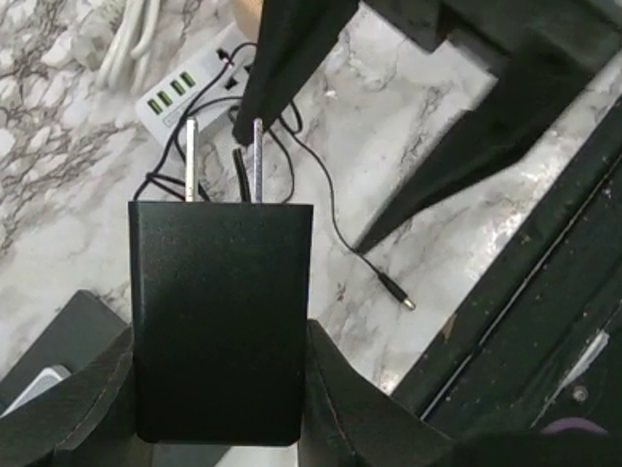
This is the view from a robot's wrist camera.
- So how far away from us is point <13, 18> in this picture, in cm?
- 48.8cm.
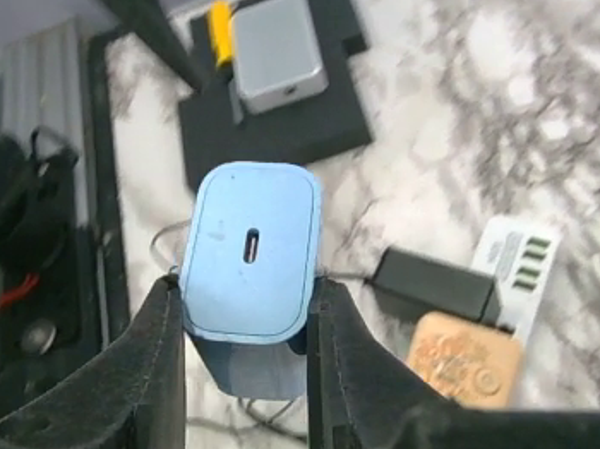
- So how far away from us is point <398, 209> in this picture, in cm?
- 51.6cm.
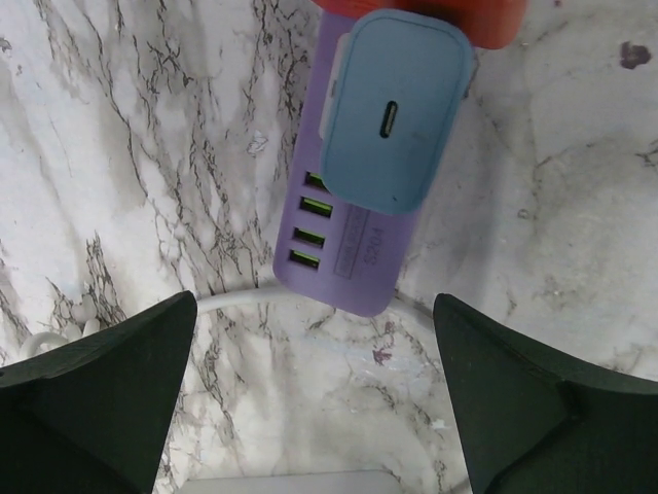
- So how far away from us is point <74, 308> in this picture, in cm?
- 25.3cm.
